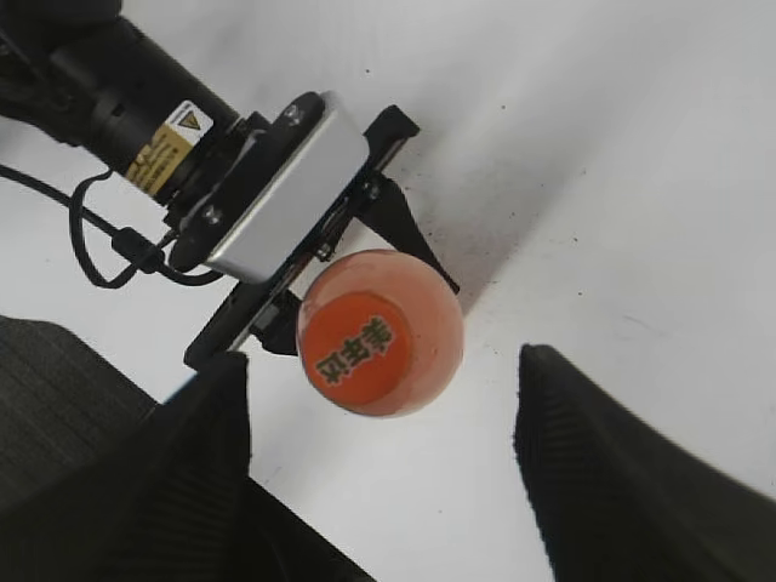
How far ahead of the fingertips, in the direction they point, is the cap at column 360, row 343?
a. 3 centimetres
b. 2 centimetres
a.
